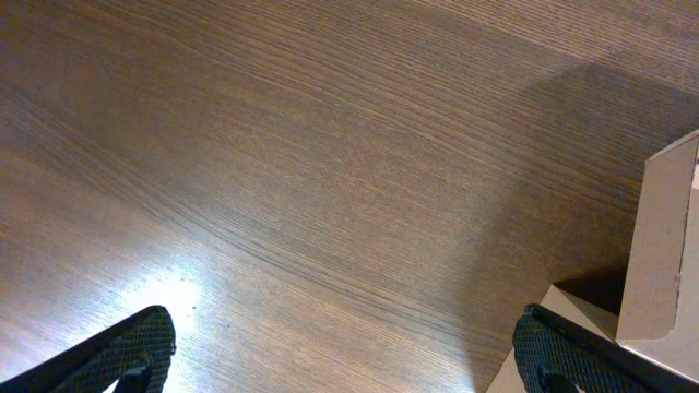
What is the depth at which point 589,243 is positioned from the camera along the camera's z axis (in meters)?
0.297

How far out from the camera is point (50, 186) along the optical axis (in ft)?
1.264

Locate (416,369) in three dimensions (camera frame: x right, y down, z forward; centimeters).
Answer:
(6.3, 16.4, 33.7)

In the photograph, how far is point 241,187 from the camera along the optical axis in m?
0.346

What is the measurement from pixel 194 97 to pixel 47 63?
174 millimetres

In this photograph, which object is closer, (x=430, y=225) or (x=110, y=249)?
(x=430, y=225)

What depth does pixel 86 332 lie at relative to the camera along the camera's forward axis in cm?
40.1

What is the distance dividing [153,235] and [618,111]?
0.445 m

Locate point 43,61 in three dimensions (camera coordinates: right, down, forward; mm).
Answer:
(-323, -143, 369)

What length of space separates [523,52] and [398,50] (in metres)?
0.103

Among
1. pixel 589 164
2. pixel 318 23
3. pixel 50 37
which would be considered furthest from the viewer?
pixel 50 37

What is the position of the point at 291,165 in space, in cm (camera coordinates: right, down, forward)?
(-5.6, -3.0, 33.5)

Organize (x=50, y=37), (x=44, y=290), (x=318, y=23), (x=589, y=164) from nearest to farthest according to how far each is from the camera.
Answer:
(x=589, y=164)
(x=318, y=23)
(x=50, y=37)
(x=44, y=290)

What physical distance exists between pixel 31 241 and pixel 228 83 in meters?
0.301

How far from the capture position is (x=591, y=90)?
11.15 inches

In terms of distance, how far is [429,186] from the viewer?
315 millimetres

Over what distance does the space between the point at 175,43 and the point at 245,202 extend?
0.168 m

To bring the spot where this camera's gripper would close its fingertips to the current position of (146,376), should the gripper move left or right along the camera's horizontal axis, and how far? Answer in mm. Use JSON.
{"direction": "left", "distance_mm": 47}

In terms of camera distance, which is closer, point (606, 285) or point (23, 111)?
point (606, 285)

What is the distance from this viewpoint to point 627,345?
20.7 cm

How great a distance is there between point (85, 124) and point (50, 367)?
0.396 meters

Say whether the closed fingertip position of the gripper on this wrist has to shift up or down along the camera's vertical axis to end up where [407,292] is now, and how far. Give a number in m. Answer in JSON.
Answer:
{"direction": "down", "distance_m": 0.054}

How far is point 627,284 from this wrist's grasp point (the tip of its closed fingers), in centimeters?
21.0

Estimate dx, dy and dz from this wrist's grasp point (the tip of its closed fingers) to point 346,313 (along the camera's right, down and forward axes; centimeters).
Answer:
(-0.3, 7.9, 24.7)

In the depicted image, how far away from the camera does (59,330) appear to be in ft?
1.336

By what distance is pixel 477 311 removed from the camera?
1.051 feet
